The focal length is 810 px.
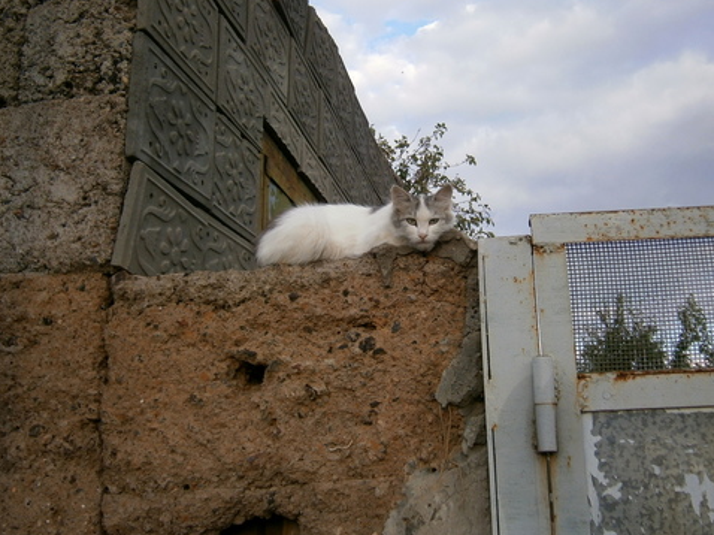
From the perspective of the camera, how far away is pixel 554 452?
82.4 inches

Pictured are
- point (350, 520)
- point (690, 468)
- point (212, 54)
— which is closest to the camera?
point (690, 468)

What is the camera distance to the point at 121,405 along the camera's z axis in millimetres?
2654

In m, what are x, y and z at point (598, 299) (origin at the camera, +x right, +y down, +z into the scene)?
(0.67, 0.09, 2.22)

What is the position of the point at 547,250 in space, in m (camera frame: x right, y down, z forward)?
(0.55, -0.05, 2.29)

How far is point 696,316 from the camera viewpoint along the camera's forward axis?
2.16m

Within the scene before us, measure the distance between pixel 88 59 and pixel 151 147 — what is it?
0.40 m

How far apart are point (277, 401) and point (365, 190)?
4.87m

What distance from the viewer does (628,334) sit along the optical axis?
2.18 meters

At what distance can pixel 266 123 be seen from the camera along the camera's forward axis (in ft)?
14.3

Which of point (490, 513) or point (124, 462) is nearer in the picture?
point (490, 513)

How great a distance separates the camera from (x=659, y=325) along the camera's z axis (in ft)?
7.13

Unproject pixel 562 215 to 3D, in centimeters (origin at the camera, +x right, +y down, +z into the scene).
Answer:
(59, -15, 230)

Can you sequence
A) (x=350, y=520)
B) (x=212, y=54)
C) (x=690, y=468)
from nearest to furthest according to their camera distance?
(x=690, y=468) → (x=350, y=520) → (x=212, y=54)

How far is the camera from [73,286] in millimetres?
2774

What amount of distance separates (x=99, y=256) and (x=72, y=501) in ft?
2.60

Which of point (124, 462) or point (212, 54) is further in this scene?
point (212, 54)

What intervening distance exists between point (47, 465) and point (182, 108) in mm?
1436

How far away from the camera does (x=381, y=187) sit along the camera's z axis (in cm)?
808

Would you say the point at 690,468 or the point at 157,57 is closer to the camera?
the point at 690,468

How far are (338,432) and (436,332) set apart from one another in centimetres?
43

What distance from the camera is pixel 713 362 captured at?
2122 millimetres

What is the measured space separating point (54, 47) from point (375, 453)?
6.33 feet
